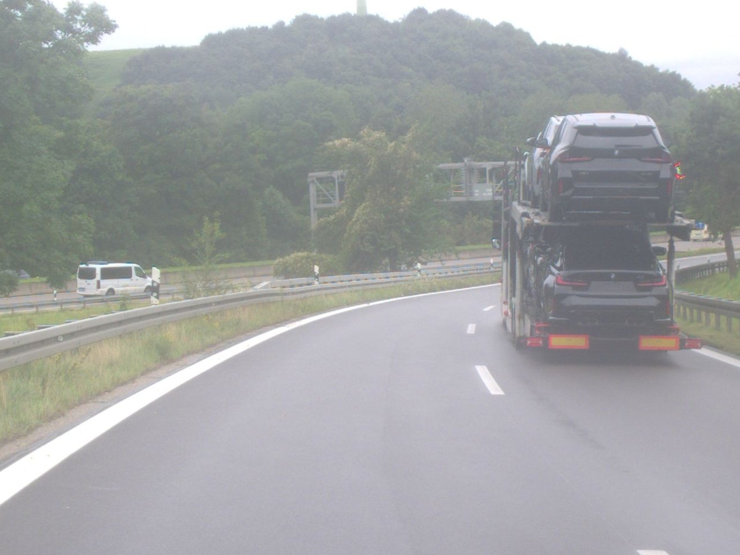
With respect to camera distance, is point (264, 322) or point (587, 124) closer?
point (587, 124)

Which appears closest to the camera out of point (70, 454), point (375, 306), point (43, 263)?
point (70, 454)

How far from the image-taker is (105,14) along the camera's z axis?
51.9m

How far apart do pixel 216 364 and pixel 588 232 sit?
5.51 metres

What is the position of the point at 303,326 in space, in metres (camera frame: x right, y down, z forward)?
(-1.42, 1.03, 42.43)

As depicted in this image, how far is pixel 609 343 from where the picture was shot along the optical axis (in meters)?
27.9

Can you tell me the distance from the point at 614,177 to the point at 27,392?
1206 centimetres

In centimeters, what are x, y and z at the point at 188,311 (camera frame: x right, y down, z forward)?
(-289, 54, 3169)

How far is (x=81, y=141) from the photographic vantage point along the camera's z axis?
188 ft

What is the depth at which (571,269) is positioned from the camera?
2810 centimetres

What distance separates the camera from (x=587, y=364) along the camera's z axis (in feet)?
92.2

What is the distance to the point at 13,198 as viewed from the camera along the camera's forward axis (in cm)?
5055

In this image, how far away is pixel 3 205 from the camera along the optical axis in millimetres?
54515

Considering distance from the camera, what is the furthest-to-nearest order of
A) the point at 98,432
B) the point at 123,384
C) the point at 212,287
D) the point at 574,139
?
1. the point at 212,287
2. the point at 574,139
3. the point at 123,384
4. the point at 98,432

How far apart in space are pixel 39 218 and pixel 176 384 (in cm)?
2841

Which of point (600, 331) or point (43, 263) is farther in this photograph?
point (43, 263)

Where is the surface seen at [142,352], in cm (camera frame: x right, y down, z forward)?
(-296, 97, 2589)

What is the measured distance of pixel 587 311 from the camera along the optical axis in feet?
91.7

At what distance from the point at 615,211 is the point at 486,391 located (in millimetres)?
5398

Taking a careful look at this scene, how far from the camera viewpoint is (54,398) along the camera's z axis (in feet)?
62.0

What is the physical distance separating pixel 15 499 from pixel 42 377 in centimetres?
745

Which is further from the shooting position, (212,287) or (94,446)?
(212,287)

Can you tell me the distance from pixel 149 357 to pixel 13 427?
9.25 meters
